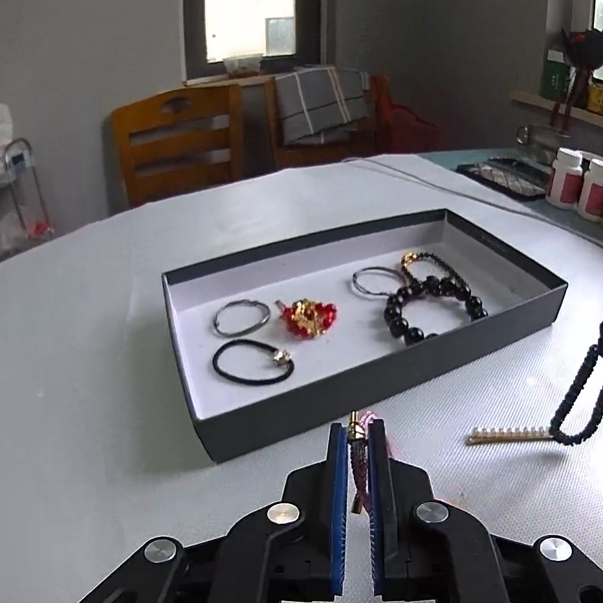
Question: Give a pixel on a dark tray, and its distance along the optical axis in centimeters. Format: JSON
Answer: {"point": [398, 383], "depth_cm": 25}

